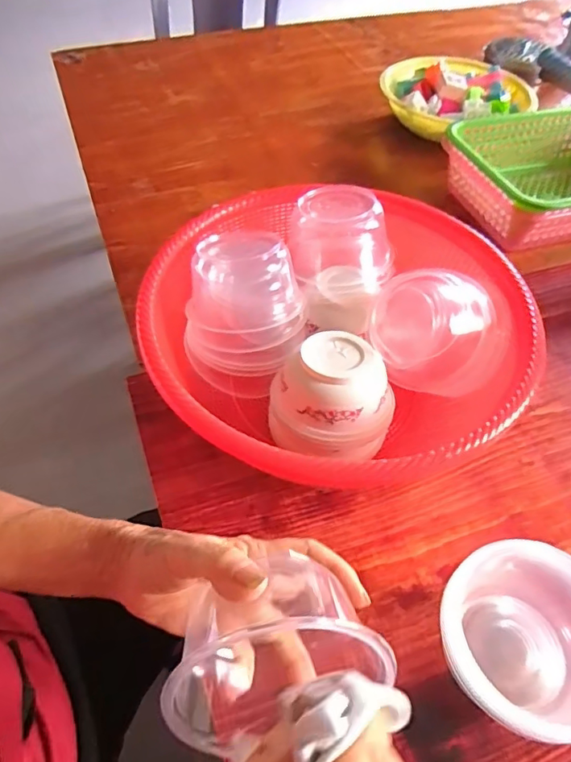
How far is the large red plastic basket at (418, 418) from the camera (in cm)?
49.1
